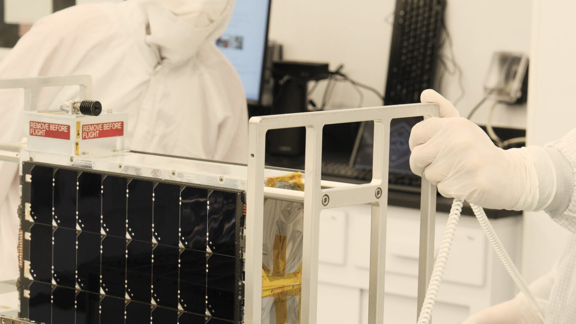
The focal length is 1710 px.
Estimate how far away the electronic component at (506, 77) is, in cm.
429.7
